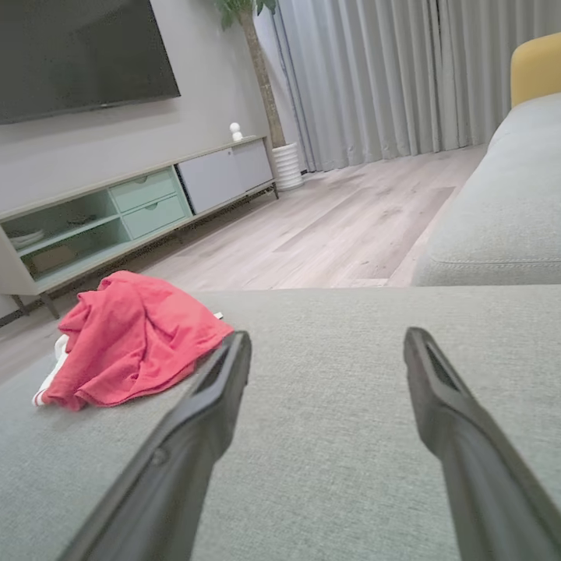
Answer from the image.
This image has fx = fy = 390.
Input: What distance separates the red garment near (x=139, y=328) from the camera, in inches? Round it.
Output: approx. 16 in
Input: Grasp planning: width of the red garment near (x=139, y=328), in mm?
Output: approx. 179 mm
